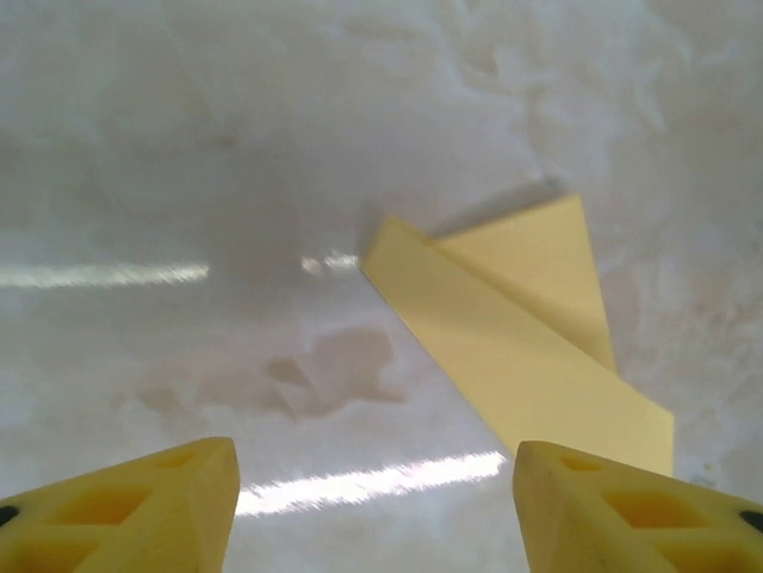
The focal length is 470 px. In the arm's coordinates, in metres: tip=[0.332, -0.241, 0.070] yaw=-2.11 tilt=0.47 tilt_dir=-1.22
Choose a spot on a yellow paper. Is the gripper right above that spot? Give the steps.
Yellow paper: at (537, 388)
Where the gripper would land: (321, 383)
Gap right in the picture ~ 0.076 m
Gap up in the picture ~ -0.007 m
Picture right, in the arm's axes = (cos(yaw), sin(yaw)) = (cos(-2.11), sin(-2.11)) = (-0.513, -0.858)
Picture up, in the arm's axes = (-sin(yaw), cos(yaw)) = (0.858, -0.513)
Move = gap right * picture right + gap up * picture up = 0.076 * (-0.513, -0.858) + (-0.007) * (0.858, -0.513) = (-0.045, -0.062) m
Goal = tip + move = (0.332, -0.241) + (-0.045, -0.062) = (0.287, -0.303) m
Distance to move = sqrt((-0.045)**2 + (-0.062)**2) = 0.077 m
Lined up (within 0.02 m)? 0.077 >= 0.02, so no
